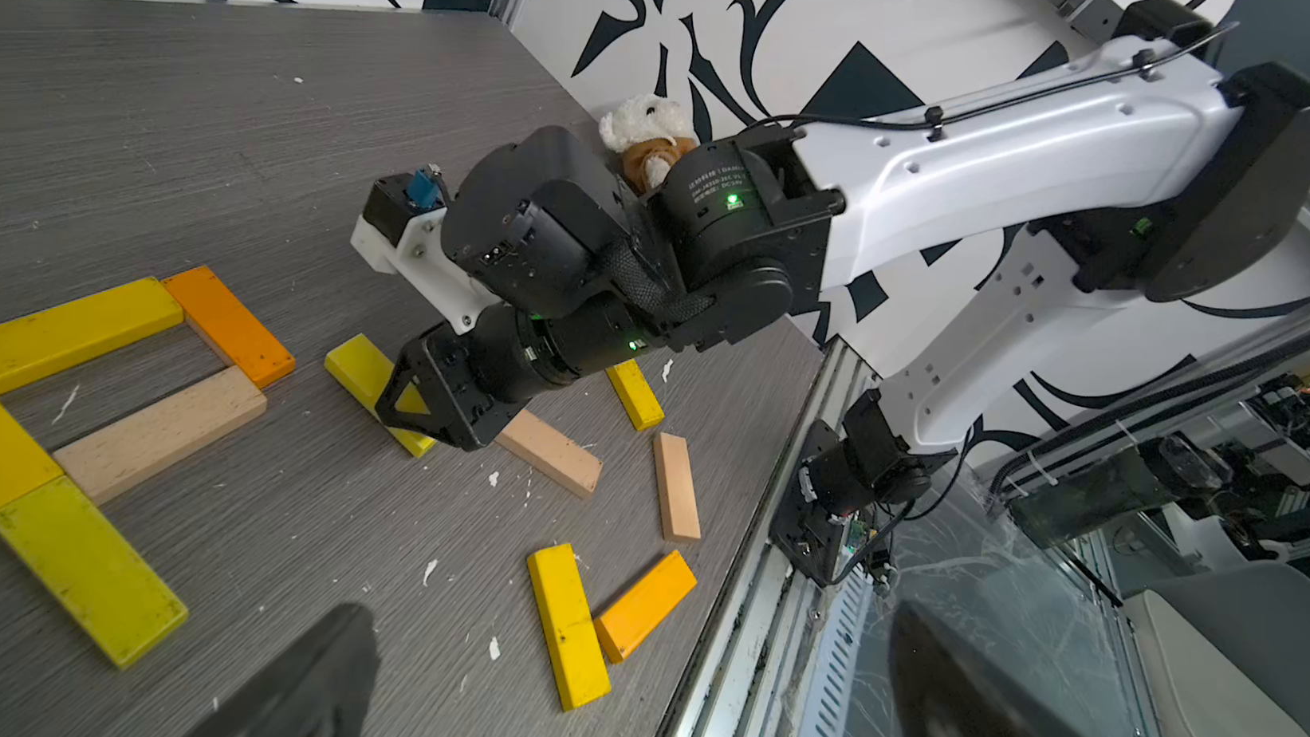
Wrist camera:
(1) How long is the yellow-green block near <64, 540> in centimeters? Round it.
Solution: 9
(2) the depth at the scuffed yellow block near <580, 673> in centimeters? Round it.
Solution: 34
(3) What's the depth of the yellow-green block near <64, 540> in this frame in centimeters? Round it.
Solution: 24
